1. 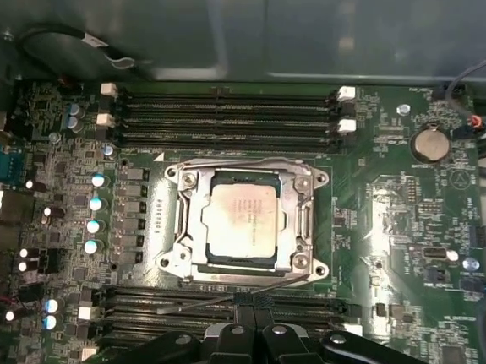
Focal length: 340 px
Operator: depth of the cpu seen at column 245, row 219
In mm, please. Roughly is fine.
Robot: 202
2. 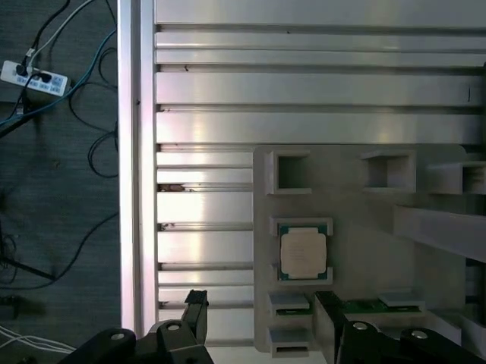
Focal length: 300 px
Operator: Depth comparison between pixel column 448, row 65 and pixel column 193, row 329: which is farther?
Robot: pixel column 448, row 65
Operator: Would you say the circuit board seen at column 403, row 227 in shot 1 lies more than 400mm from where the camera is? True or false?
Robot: False.
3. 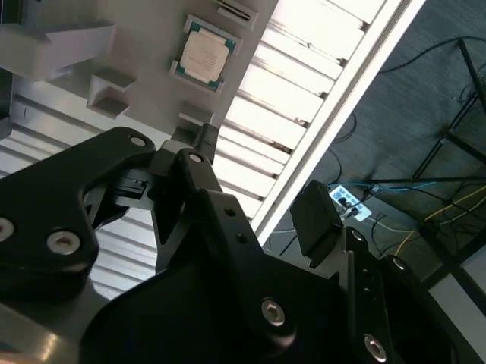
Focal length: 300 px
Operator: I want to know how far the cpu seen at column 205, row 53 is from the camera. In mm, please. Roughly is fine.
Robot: 308
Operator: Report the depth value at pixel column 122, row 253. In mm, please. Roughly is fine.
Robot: 478
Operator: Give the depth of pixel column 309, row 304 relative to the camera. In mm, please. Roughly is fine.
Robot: 77
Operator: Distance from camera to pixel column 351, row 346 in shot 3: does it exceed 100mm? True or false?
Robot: False.
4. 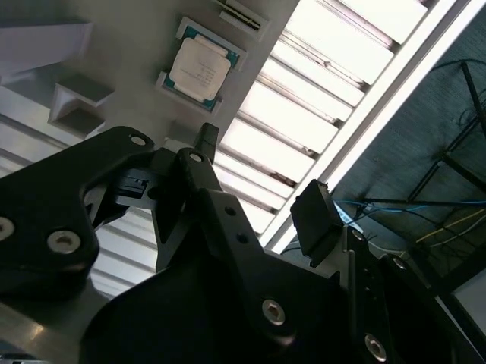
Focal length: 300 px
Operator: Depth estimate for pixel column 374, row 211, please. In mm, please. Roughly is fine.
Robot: 1300
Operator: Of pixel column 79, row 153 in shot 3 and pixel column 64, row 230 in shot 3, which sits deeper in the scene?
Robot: pixel column 79, row 153 in shot 3
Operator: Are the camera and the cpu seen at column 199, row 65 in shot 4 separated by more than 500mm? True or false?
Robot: False.
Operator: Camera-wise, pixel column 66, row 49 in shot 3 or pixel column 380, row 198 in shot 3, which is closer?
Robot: pixel column 66, row 49 in shot 3
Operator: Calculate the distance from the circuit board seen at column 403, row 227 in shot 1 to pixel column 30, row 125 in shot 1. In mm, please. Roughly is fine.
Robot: 253
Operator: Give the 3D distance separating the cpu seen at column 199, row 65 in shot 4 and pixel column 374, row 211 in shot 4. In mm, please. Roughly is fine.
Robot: 1238
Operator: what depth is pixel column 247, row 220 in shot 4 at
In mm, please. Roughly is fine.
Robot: 87
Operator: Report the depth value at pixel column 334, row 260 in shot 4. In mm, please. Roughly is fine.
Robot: 105
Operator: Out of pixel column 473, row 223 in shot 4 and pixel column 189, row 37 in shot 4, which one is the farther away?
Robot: pixel column 473, row 223 in shot 4
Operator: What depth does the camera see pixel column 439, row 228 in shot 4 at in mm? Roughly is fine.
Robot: 1343
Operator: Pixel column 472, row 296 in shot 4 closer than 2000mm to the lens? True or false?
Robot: True.
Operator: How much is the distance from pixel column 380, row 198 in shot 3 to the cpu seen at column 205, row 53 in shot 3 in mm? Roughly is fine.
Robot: 1262
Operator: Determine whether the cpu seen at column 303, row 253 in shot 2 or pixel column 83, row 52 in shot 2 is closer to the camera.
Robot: cpu seen at column 303, row 253 in shot 2
